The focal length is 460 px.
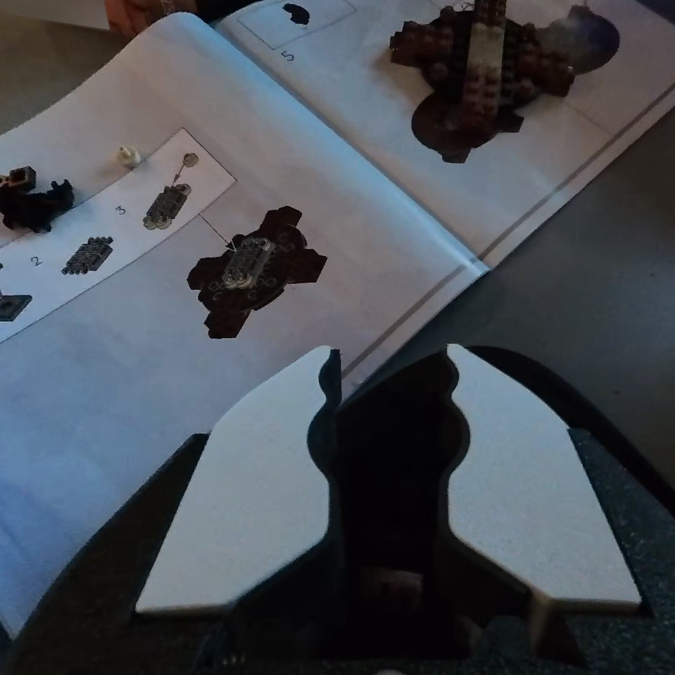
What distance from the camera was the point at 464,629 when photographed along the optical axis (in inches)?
4.47

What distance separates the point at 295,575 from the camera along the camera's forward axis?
6.5cm

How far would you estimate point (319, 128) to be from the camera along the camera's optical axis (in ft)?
0.69

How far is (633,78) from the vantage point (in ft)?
0.76

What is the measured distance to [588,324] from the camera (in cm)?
17.1

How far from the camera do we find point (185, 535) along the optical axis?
0.07 m

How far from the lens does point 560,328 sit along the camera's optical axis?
171mm

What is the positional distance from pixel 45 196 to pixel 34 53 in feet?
0.28

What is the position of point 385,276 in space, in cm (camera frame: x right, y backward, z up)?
(2.0, -17.8, 2.2)

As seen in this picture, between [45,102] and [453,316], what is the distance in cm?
19.4

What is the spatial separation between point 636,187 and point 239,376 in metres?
0.19

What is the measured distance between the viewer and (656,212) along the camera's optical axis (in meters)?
0.19

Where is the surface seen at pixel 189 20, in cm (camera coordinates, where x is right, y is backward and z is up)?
(-6.1, -22.4, 13.5)

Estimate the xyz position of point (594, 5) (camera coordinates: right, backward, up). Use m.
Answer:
(0.144, -0.254, 0.180)

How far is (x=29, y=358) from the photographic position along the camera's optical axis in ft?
0.55

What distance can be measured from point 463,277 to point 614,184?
0.09 m
